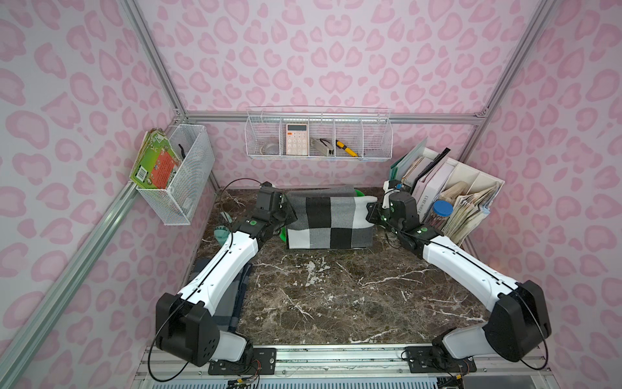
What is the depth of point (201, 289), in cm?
44.4
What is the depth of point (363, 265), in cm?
96.0
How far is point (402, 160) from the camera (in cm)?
86.5
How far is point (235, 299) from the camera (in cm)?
85.3
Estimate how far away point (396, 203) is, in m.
0.623
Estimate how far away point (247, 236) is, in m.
0.548
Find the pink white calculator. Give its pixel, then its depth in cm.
(294, 146), 97.0 cm
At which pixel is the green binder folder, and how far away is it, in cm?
(400, 166), 86.0 cm
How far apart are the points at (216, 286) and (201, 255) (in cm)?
62.1
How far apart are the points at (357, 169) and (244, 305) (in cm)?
78.0
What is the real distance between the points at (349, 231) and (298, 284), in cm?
27.9
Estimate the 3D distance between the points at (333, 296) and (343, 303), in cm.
4.3
